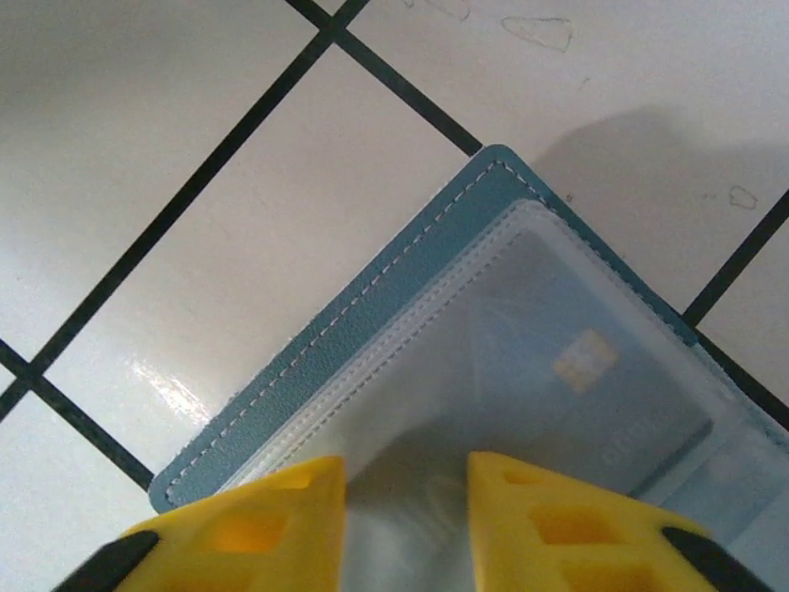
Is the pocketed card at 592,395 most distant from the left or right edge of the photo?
Left
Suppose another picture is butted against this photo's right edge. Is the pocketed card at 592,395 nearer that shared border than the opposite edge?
Yes
